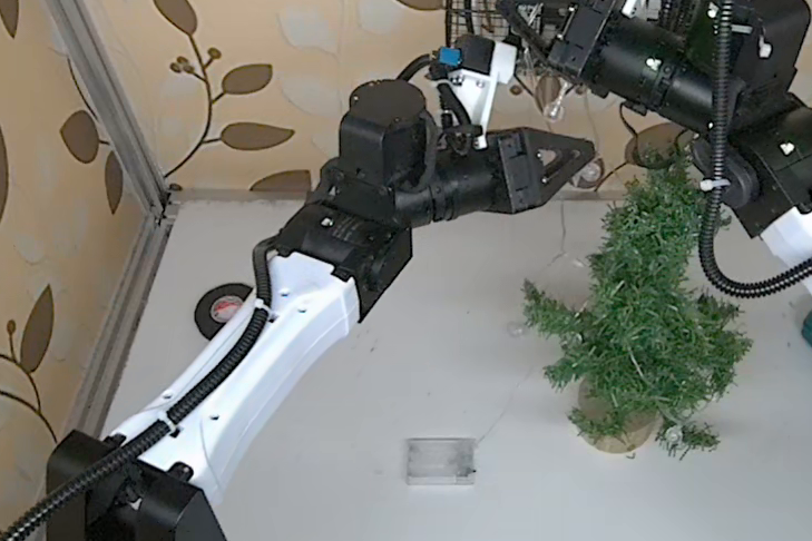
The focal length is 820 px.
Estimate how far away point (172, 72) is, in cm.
110.8
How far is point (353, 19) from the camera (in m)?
1.04
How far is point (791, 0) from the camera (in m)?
0.51
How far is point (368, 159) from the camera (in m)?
0.59
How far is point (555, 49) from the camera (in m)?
0.58
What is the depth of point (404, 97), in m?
0.60
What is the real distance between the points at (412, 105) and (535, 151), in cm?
12.3
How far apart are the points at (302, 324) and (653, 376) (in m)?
0.38
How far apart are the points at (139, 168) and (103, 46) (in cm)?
19.0
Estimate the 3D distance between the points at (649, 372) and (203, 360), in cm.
43.0
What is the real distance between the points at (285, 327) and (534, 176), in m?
0.24
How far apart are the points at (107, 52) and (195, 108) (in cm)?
12.9
